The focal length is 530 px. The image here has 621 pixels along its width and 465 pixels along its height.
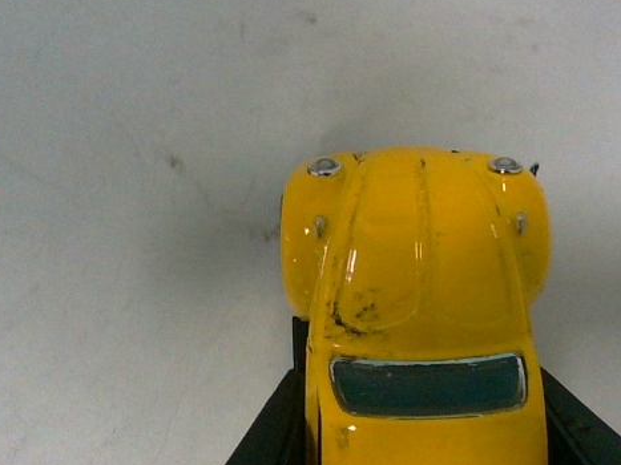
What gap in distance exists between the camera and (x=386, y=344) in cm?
7.9

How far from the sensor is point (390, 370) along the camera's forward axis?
0.256ft

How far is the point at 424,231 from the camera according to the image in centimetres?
8.0

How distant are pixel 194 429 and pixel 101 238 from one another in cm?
4.4

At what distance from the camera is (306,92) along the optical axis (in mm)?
117

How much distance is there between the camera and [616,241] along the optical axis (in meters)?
0.12

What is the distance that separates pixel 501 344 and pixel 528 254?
0.66 inches

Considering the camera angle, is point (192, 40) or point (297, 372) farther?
point (192, 40)

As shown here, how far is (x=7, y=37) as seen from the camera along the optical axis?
114 millimetres

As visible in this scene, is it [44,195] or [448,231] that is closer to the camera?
[448,231]

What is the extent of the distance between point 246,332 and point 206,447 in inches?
0.99

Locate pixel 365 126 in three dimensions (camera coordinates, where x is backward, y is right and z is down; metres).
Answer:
(-0.117, 0.012, -0.023)

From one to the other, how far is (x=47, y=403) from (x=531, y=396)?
0.09 m

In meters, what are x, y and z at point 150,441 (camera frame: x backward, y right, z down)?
(-0.109, -0.033, 0.043)

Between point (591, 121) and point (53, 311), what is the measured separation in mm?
126

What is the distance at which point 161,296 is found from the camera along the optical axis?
0.364ft

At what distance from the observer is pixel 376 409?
2.91 inches

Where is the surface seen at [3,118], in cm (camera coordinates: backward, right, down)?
(-11.2, -6.2, -2.3)

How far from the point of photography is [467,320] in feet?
0.26

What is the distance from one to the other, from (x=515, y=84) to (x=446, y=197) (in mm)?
54

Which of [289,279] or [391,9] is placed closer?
[289,279]
